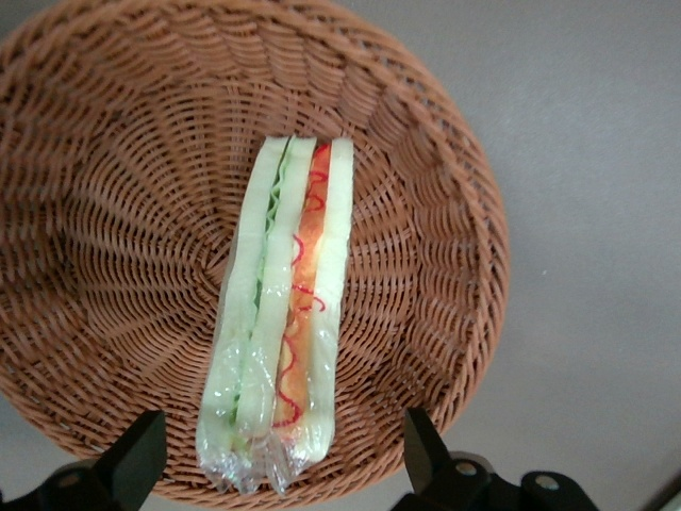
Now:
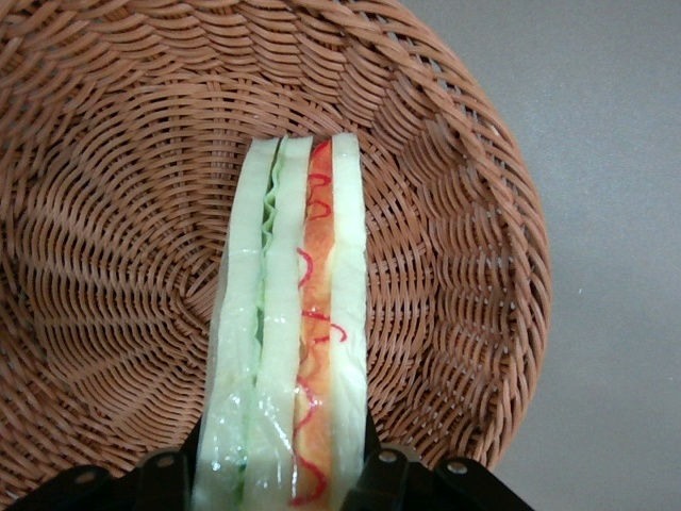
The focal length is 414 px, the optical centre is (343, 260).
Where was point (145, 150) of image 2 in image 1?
[173, 144]
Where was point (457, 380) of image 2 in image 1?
[432, 344]
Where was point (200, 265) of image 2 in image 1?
[219, 242]
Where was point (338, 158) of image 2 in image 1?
[335, 160]
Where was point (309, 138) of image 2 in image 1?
[313, 139]
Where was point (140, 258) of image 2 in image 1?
[169, 235]
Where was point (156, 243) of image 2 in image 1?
[182, 223]
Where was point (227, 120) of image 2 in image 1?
[243, 120]
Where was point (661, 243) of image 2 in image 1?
[615, 233]
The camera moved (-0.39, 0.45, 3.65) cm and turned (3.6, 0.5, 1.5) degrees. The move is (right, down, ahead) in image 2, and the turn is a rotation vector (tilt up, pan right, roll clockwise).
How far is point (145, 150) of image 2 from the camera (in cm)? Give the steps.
In image 1: (173, 144)
Lens distortion: small
Corrected for the turn = (173, 144) rotated by (-3.6, -0.5, -1.5) degrees = (169, 176)
Disparity in y = 176 - 150 = 26 px
Pixels from centre = 176 - 260 = -84 px
Depth = (focal length × move down - pixels from centre × move ahead) / disparity = (414 × 0.45 - (-84) × 3.65) / 26 = (186.3 - (-306.6)) / 26 = 492.9 / 26 = 19.0 cm
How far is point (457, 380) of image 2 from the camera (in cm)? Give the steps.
In image 1: (432, 344)
Lens distortion: small
Corrected for the turn = (432, 344) rotated by (-3.6, -0.5, -1.5) degrees = (432, 369)
Disparity in x = 432 - 457 = -25 px
Pixels from centre = 432 - 343 = 89 px
Depth = (focal length × move right - pixels from centre × move ahead) / disparity = (414 × (-0.39) - 89 × 3.65) / (-25) = (-161.46 - 324.85) / (-25) = -486.31 / (-25) = 19.5 cm
